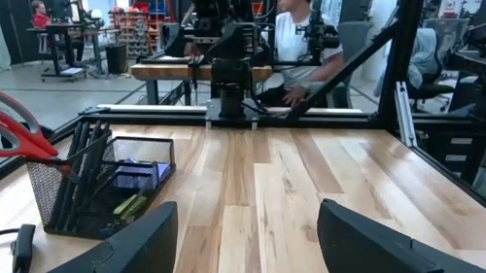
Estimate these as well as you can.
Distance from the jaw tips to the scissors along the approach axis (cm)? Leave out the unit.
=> 22.2
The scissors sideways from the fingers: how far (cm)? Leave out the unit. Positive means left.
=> +21.5
